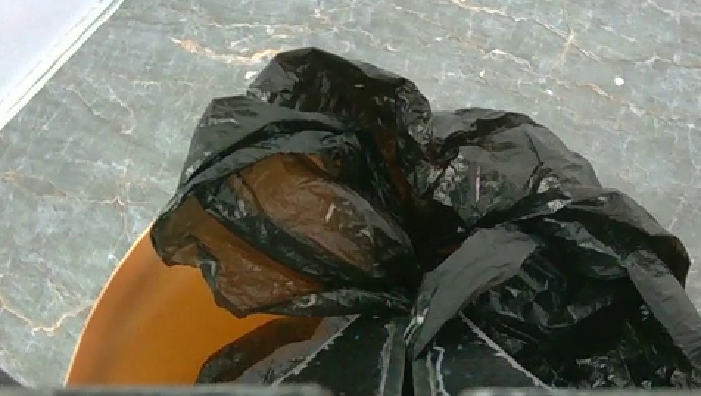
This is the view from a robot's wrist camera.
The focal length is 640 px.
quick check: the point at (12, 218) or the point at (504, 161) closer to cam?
The point at (504, 161), I think.

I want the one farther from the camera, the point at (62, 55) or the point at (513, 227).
The point at (62, 55) is farther.

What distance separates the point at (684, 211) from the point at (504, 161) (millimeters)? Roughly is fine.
My estimate is 378 mm.

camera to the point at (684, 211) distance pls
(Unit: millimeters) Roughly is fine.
The point at (684, 211) sits about 440 mm away.

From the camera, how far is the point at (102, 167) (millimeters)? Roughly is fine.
The depth is 607 mm.

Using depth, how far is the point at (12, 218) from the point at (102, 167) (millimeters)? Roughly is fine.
Estimated: 95 mm.

